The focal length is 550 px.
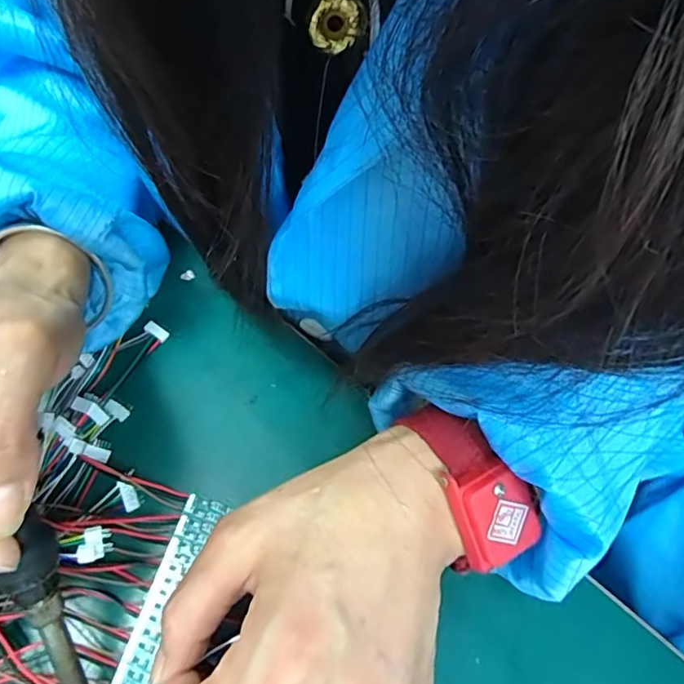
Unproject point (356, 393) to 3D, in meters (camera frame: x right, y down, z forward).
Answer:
(0.006, 0.024, 0.280)

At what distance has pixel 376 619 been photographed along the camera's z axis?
181mm

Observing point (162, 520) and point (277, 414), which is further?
point (277, 414)

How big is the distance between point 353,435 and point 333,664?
11.2cm

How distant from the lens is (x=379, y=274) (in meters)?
0.210

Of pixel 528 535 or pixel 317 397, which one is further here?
pixel 317 397

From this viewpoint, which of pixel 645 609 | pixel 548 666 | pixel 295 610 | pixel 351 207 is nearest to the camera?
pixel 295 610

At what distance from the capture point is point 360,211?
193 mm

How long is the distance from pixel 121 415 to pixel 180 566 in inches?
3.12

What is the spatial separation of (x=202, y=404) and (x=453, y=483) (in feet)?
0.445

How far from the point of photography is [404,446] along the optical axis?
21.8cm

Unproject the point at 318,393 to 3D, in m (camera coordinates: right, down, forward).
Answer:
(-0.013, 0.025, 0.284)

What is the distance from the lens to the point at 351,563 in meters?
0.185

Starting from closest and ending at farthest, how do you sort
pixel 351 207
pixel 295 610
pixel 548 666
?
pixel 295 610, pixel 351 207, pixel 548 666

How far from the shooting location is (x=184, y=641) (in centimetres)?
19.8

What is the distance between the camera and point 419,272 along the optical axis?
20.7cm

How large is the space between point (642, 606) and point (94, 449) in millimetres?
259

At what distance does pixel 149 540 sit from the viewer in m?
0.247

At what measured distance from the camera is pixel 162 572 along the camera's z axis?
9.40 inches

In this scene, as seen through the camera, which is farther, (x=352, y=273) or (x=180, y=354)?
(x=180, y=354)

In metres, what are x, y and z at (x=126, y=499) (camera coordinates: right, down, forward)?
(-0.099, 0.071, 0.252)

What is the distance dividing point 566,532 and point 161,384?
0.634 ft

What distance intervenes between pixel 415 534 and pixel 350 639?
1.66 inches
